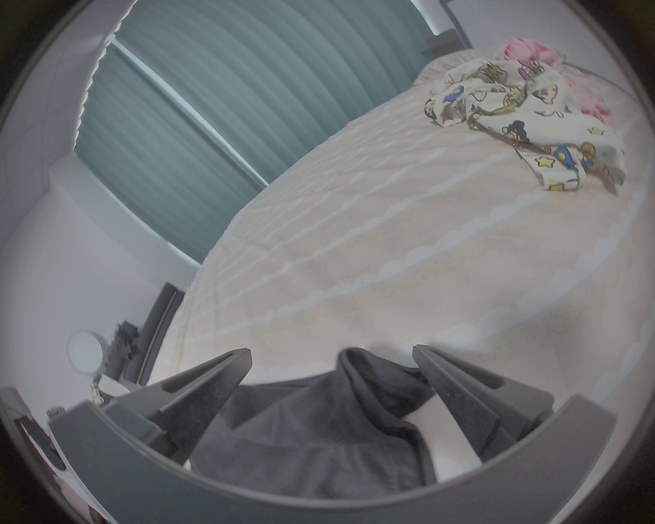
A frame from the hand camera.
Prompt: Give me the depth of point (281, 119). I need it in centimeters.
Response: About 104.7 centimeters.

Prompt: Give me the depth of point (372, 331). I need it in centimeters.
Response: About 13.2 centimeters.

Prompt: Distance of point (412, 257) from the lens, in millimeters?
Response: About 148 millimeters.

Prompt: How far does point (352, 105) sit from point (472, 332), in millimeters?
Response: About 1470 millimeters.

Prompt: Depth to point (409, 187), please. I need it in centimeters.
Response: About 20.5 centimeters.

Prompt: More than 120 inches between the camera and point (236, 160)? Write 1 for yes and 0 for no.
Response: 0

